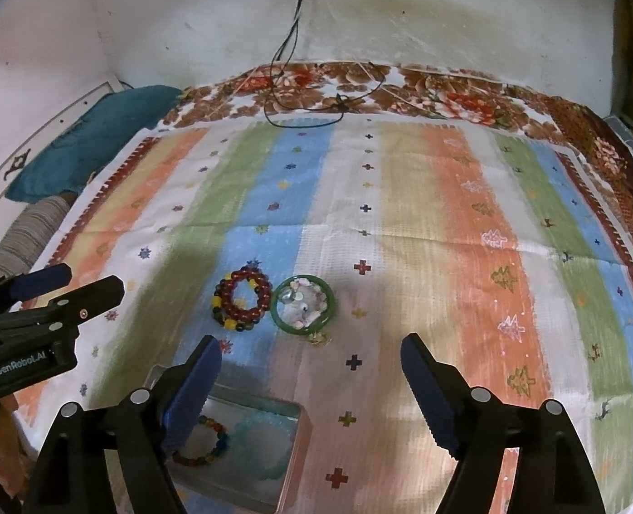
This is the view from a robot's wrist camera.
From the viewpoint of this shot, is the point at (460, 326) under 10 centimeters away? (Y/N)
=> N
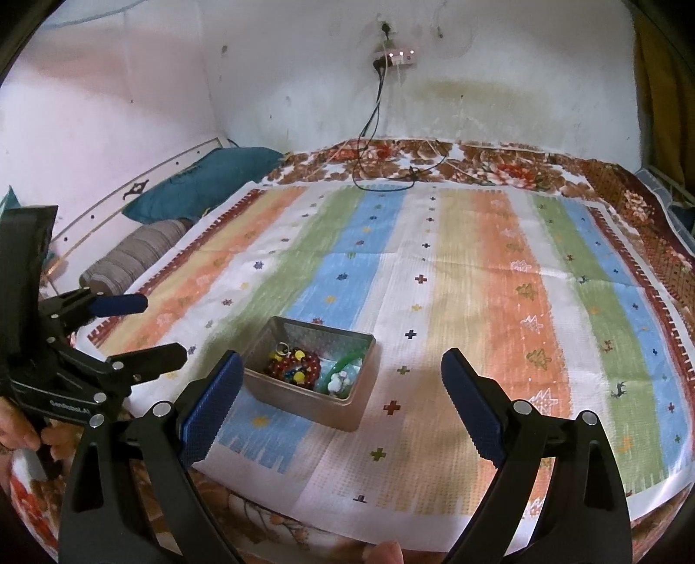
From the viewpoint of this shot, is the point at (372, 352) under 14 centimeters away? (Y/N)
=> N
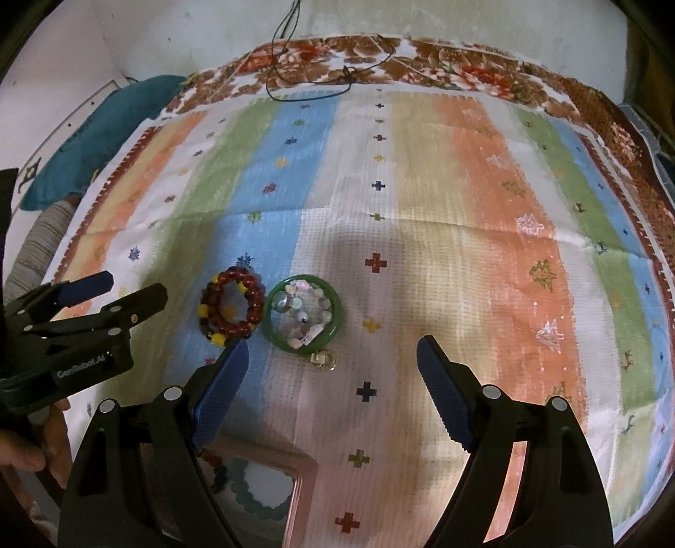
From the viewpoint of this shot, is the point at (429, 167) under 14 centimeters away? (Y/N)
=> N
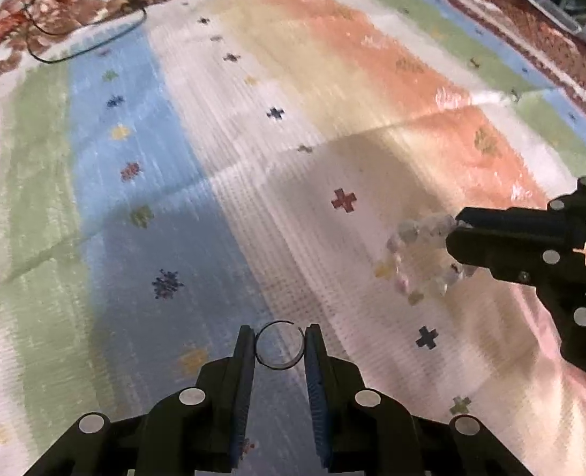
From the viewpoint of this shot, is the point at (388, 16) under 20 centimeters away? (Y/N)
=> N
